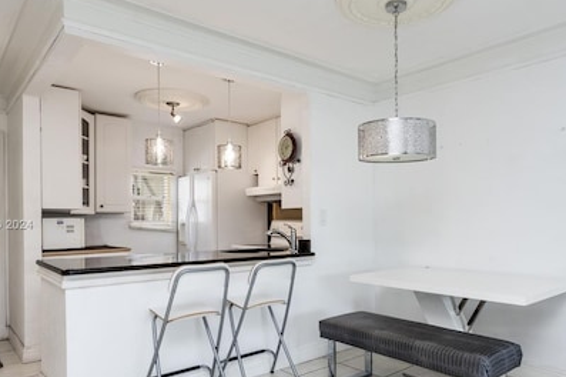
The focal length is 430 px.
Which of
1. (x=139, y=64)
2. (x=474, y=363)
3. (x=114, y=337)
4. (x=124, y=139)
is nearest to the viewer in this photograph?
(x=474, y=363)

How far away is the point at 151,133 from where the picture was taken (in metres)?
6.05

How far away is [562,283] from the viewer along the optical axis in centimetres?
261

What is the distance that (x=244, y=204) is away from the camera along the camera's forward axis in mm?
5561

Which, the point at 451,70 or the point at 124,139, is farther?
the point at 124,139

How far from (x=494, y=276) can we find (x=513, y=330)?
0.52 metres

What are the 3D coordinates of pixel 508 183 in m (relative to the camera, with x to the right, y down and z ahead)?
(1.72, -0.03, 3.19)

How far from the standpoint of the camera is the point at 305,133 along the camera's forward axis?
12.3 ft

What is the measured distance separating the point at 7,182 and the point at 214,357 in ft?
9.93

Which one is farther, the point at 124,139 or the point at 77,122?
the point at 124,139

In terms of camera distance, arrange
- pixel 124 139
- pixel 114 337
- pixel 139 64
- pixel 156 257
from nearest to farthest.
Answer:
1. pixel 114 337
2. pixel 156 257
3. pixel 139 64
4. pixel 124 139

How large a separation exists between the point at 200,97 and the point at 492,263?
3218mm

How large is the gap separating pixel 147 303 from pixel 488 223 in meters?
2.58

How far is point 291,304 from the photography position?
137 inches

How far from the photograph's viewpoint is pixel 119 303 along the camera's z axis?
2664mm

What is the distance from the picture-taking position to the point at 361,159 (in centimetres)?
241

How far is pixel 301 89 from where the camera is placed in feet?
12.2

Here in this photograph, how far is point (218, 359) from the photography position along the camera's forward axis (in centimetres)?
270

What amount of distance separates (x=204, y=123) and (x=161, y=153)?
6.04ft

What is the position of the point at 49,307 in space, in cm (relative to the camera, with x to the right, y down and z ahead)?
(-154, 80, 288)

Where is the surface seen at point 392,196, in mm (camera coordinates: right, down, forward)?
(1040, 81, 4003)

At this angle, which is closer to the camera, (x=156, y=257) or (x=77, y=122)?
(x=156, y=257)

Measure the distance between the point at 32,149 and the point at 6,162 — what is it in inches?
34.8
